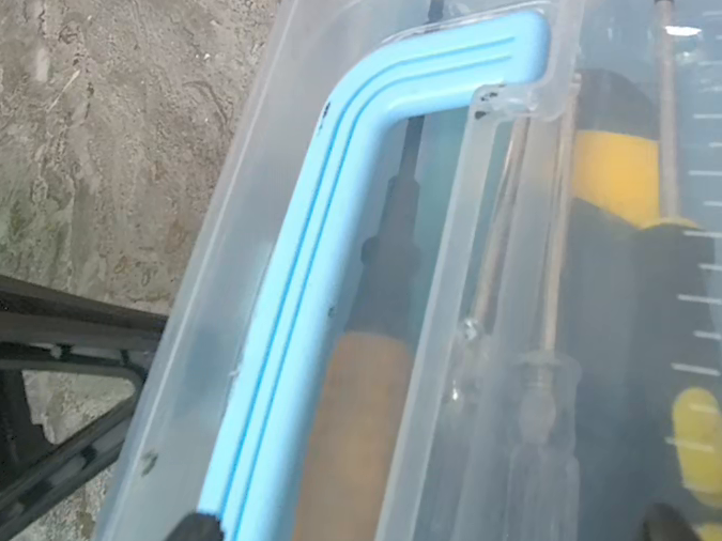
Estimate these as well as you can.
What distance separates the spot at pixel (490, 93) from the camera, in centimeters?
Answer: 13.3 cm.
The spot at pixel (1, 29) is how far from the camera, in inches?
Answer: 20.5 in.
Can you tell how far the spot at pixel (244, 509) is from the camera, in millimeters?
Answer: 137 mm.
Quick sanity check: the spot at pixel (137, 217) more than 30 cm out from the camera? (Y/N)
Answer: Y.
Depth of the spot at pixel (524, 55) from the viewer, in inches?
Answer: 5.1 in.
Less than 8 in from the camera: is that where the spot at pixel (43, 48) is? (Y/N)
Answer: N.
